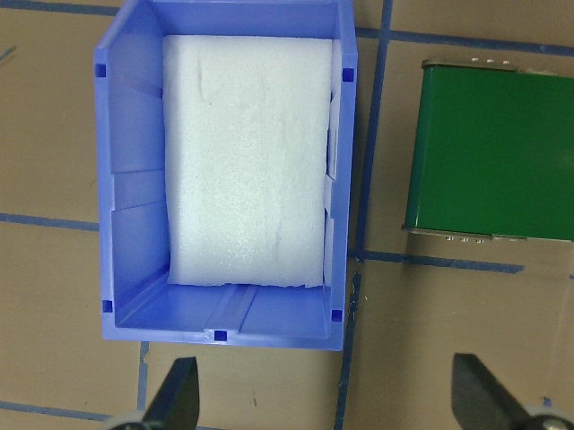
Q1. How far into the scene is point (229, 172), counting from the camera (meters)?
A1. Somewhere near 0.435 m.

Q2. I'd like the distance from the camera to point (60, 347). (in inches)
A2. I'd say 19.8 in.

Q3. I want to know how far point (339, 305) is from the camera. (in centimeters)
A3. That's 34.1 cm.

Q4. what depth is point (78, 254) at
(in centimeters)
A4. It's 48.8 cm away.

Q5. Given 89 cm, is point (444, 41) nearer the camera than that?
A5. yes

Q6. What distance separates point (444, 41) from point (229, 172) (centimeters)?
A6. It comes to 26.7 cm.

